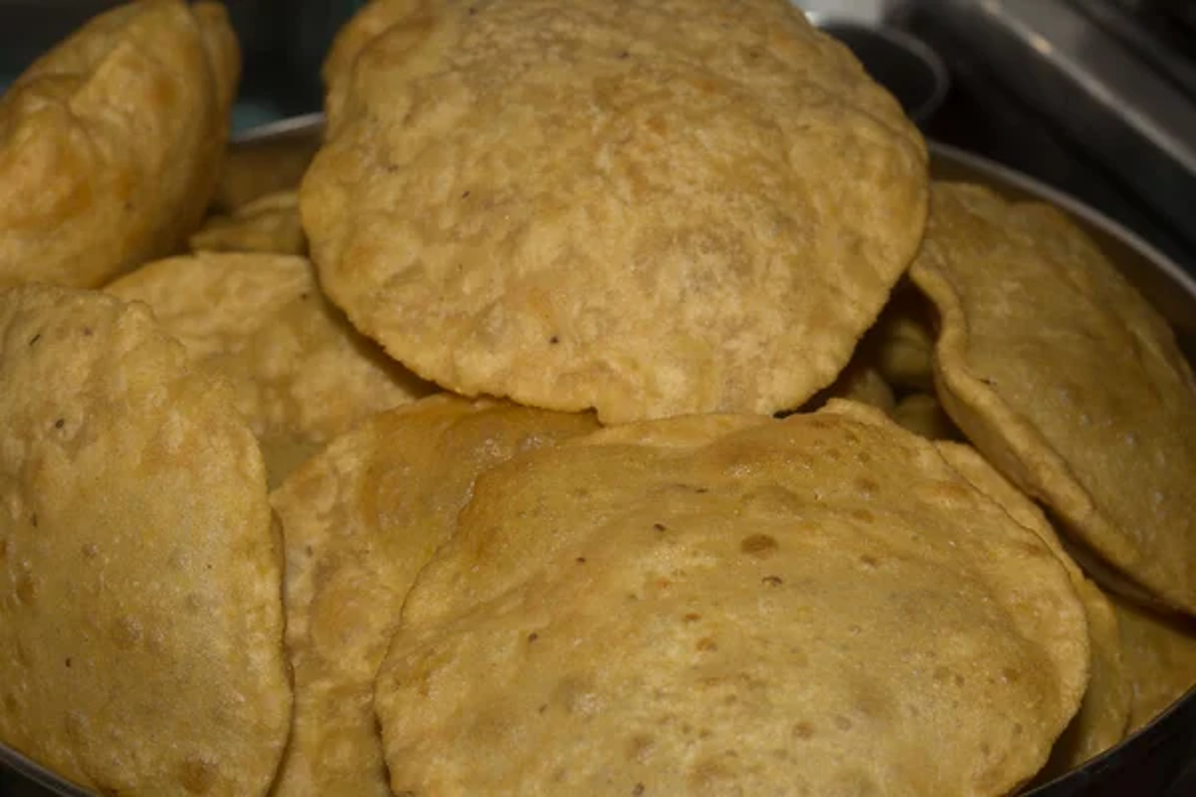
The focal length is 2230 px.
In this image, the depth of the golden brown puri @ column 1067, row 383 is roughly 47.8 centimeters.
In this image, the depth of the pale yellow bread @ column 274, row 345 is roughly 50.9 centimeters.
In this image, the depth of the spot at column 628, row 552 is roughly 42.5 centimeters.
In this image, the depth of the spot at column 1065, row 684 is roughly 42.2 centimeters.
In this image, the depth of the spot at column 616, row 419 is roughly 46.1 centimeters.
In this image, the depth of the spot at column 1021, row 469 is roughly 46.1 centimeters.
